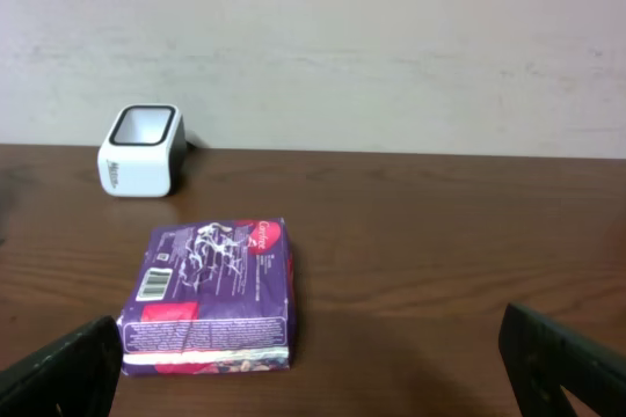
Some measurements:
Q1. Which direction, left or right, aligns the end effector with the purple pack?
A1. left

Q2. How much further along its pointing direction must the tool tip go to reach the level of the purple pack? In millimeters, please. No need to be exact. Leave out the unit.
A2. 118

